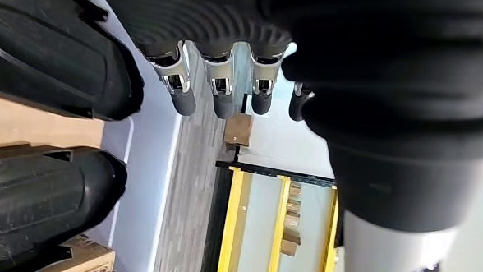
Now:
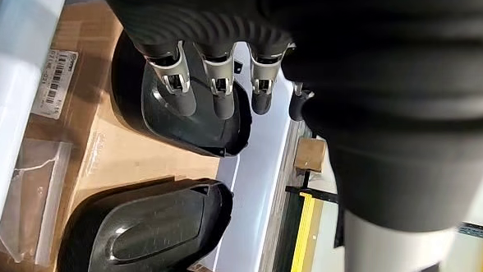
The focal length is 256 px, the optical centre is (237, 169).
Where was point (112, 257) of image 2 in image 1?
out of view
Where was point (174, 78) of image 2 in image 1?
on the gripper
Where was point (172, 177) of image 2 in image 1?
[27, 144]
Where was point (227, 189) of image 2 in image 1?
[117, 159]
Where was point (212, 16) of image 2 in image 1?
on the gripper
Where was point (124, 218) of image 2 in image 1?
out of view
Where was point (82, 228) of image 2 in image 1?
out of view
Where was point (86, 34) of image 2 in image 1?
out of view
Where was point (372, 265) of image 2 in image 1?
on the gripper
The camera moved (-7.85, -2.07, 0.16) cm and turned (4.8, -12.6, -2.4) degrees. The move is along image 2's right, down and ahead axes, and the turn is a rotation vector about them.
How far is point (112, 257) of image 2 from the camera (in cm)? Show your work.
In image 1: out of view, so can't triangulate
Depth ≈ 26.0 cm
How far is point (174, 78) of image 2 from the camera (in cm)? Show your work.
In image 1: it moves with the camera, so can't triangulate
Depth ≈ 14.1 cm
